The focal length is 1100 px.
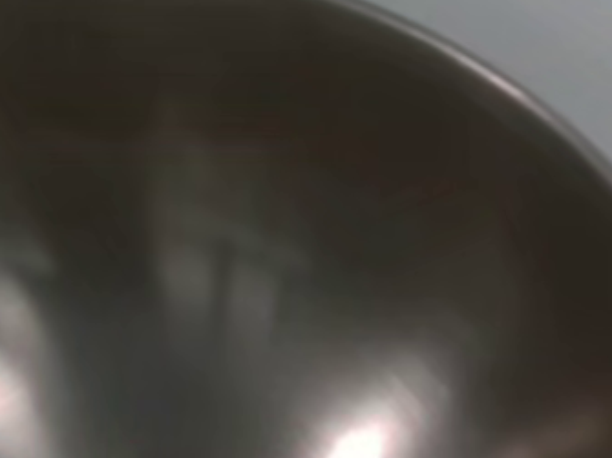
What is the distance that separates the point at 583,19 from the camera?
0.932 feet

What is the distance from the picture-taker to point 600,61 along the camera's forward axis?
0.281 m

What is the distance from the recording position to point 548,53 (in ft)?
0.923

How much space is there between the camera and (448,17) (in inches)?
11.21
